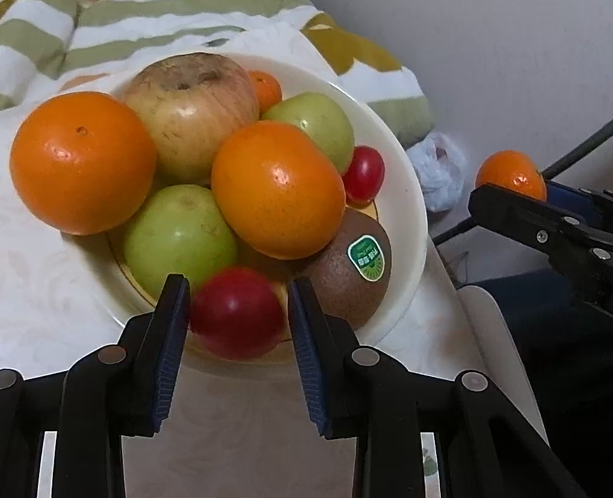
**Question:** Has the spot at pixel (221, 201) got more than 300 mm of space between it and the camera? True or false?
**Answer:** False.

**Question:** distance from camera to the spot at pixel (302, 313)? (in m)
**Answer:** Maybe 0.102 m.

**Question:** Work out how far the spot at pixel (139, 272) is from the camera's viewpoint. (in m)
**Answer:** Estimated at 0.141 m.

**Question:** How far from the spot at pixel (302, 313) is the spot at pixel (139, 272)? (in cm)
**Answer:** ~7.8 cm

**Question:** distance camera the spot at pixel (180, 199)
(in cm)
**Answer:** Estimated at 14.1 cm.

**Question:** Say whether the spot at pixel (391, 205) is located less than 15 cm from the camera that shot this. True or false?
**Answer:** False.

